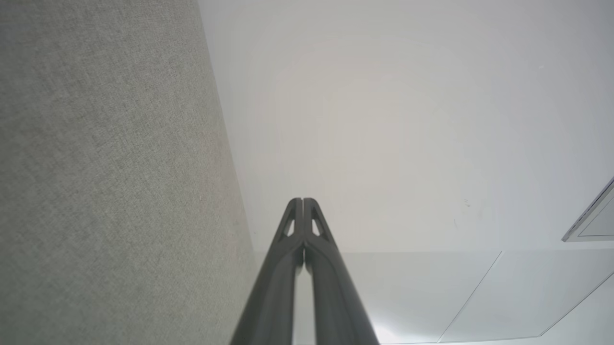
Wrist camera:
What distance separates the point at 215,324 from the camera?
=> Maybe 0.260 m.
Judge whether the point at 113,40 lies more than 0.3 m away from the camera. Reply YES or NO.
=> NO.
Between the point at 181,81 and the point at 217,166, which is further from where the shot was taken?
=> The point at 217,166 is the more distant one.
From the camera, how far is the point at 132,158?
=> Its depth is about 0.155 m.
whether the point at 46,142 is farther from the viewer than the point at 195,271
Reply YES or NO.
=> NO.
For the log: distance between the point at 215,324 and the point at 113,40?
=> Straight line: 0.285 m.
